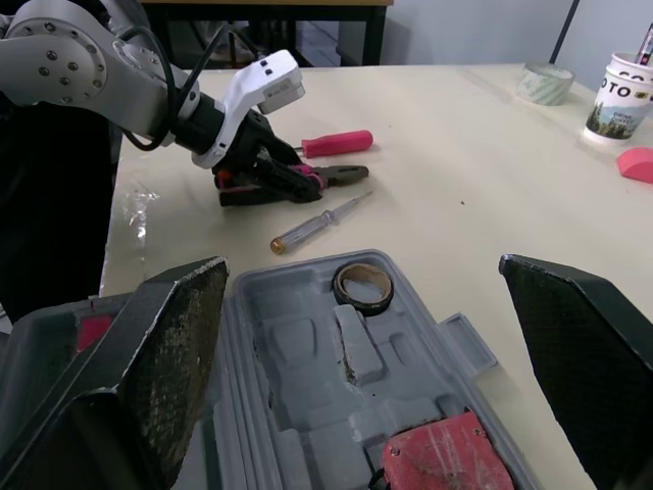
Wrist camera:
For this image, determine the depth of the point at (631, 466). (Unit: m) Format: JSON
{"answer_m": 0.061}
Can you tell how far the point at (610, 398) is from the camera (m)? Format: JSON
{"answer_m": 0.064}
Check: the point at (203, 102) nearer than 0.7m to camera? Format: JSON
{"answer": true}
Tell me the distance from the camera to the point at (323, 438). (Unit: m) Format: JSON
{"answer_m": 0.219}
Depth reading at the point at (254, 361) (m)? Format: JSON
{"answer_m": 0.242}
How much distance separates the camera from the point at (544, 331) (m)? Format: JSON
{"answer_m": 0.082}
